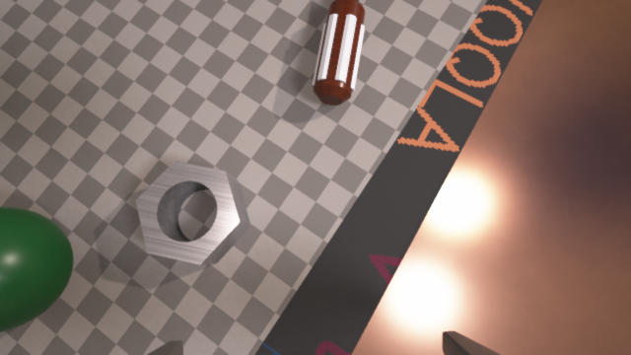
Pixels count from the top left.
**Question:** In the approach direction, what's the distance between the fingertips and the nut?
1) 3.0 centimetres
2) 1.5 centimetres
**Answer:** 1

**Question:** How far off is the screwdriver from the fingertips in each gripper direction?
1) right: 1.0 centimetres, then down: 9.1 centimetres, then forward: 3.7 centimetres
2) right: 1.0 centimetres, then up: 9.1 centimetres, then forward: 3.7 centimetres
**Answer:** 2

**Question:** How far would my fingertips travel in a straight line to get to the spot at pixel x=352, y=271?
1) 6.4 centimetres
2) 1.8 centimetres
3) 3.4 centimetres
**Answer:** 3

**Question:** left or right of the gripper, the spot at pixel x=406, y=194?
1) right
2) left
**Answer:** 1

**Question:** how far in front of the tool tip is the spot at pixel x=460, y=29, along the approach
1) 3.0 centimetres
2) 5.4 centimetres
**Answer:** 2

**Question:** how to center the jaws on the nut? left or right, up or down, how much
1) left: 5.2 centimetres, then up: 3.6 centimetres
2) right: 5.2 centimetres, then down: 3.6 centimetres
3) right: 5.2 centimetres, then up: 3.6 centimetres
4) left: 5.2 centimetres, then down: 3.6 centimetres
**Answer:** 1

